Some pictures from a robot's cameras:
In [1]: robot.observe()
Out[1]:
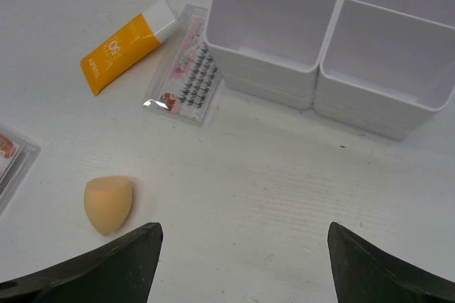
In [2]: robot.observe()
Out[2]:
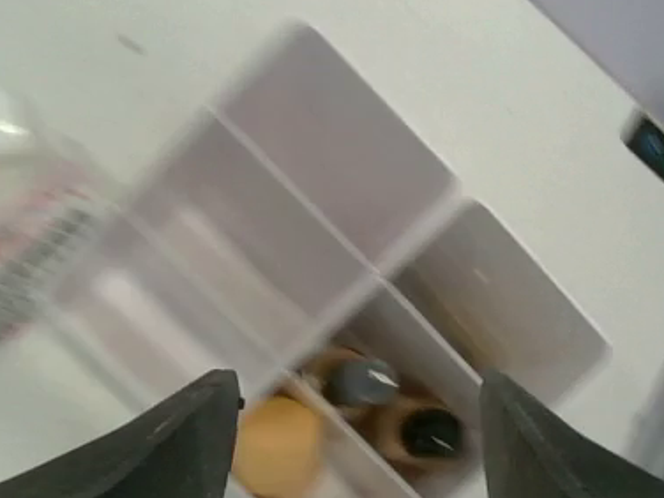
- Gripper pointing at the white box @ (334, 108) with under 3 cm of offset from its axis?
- no
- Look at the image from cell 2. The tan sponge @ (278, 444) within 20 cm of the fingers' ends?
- yes
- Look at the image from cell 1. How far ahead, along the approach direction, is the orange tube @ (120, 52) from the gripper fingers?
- 22.8 cm
